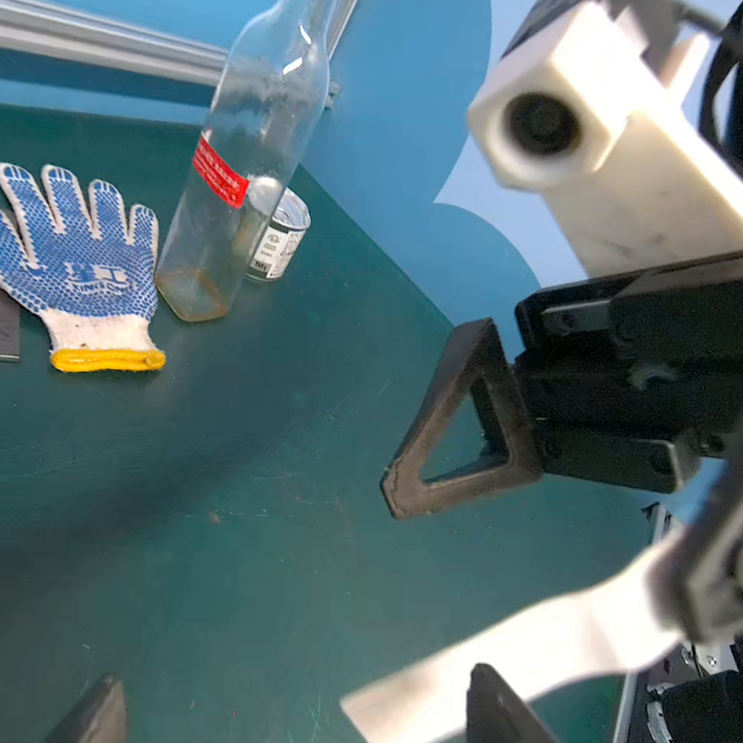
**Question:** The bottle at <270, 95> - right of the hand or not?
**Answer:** No

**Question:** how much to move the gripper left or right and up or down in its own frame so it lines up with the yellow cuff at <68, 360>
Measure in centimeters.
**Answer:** Left 14.3 cm, down 3.4 cm

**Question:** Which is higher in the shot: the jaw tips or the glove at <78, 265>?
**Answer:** The glove at <78, 265>

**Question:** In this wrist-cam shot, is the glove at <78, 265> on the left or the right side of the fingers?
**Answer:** Left

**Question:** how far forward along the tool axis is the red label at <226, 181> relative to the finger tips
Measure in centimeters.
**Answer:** Approximately 28.5 cm

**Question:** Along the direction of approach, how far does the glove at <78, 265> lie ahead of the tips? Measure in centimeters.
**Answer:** Approximately 30.1 cm

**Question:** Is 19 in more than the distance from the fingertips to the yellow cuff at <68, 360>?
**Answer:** Yes

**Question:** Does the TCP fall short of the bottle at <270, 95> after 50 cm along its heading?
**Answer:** No

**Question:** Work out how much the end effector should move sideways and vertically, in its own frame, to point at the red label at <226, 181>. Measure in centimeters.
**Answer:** Left 4.6 cm, up 5.8 cm

